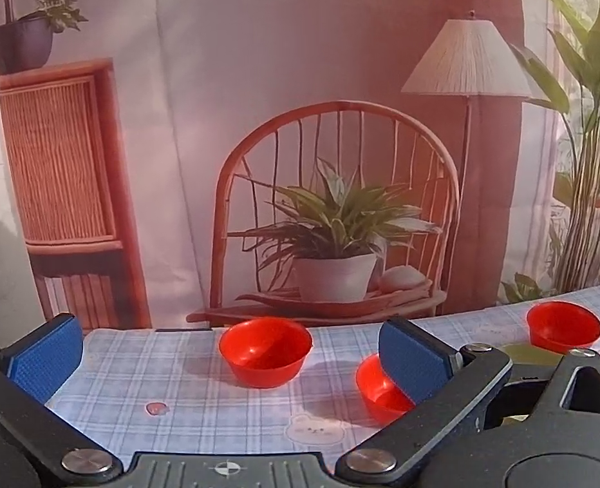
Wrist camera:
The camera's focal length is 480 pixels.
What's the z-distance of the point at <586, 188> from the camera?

It's 81.8 cm away.

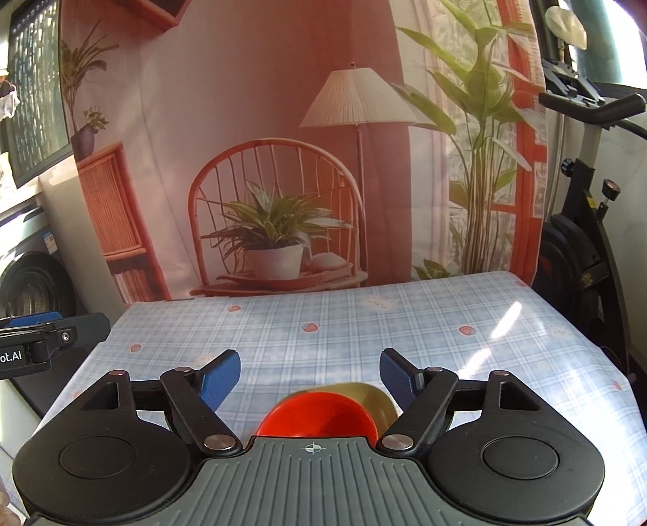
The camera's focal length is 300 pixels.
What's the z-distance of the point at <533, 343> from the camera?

It's 38.9 cm away.

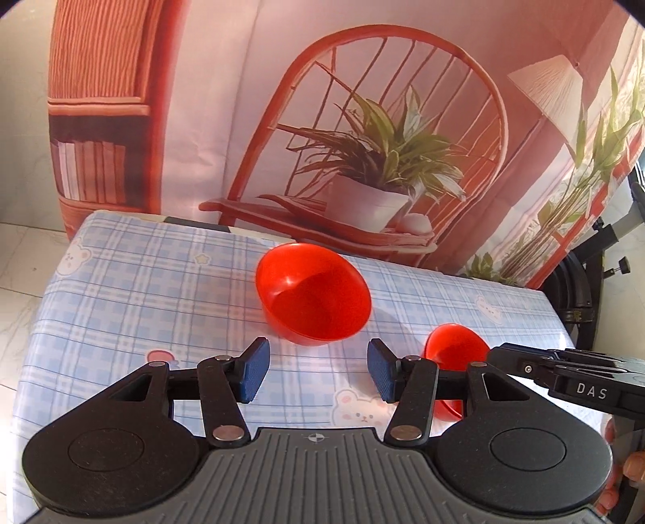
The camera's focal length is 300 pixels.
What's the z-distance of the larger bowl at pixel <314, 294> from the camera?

It's 33.6 cm away.

